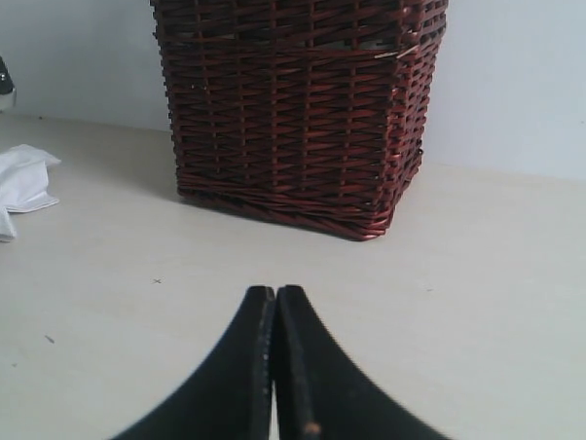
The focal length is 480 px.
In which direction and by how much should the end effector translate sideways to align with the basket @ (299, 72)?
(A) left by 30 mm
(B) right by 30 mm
B

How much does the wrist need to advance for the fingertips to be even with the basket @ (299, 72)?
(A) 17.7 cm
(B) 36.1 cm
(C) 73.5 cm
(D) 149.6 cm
B

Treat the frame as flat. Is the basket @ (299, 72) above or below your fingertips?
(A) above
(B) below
A

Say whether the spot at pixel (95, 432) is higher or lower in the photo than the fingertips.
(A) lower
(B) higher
A

